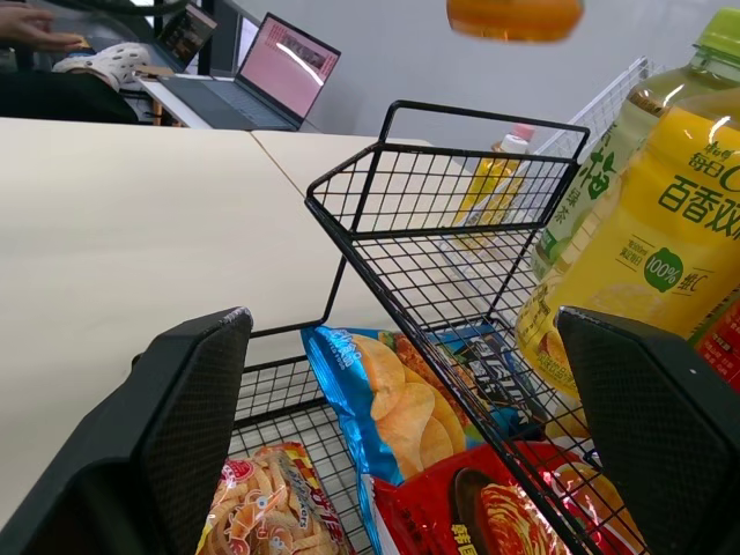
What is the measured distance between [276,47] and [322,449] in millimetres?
1114

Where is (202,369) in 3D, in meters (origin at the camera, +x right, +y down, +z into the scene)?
(-0.028, 0.014, 0.073)

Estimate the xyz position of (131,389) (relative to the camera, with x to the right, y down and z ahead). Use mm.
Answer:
(-35, 15, 64)

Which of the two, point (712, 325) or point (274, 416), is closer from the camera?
point (712, 325)

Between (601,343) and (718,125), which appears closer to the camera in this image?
(601,343)

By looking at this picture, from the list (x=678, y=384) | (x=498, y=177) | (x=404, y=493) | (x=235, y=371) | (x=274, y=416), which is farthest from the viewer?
(x=498, y=177)

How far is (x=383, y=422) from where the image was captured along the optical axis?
284 mm

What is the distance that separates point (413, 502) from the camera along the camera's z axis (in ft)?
0.80

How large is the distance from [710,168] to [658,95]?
0.08 m

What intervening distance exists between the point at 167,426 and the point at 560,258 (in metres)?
0.18

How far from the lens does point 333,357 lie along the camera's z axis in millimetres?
301

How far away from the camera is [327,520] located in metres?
0.25

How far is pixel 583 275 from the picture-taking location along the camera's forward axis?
184mm

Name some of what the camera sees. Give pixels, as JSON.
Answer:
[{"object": "wire basket", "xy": [441, 197]}]

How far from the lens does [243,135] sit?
68.8 centimetres

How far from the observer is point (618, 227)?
0.17m

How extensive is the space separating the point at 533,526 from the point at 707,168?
199mm

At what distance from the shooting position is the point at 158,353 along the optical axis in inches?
2.80
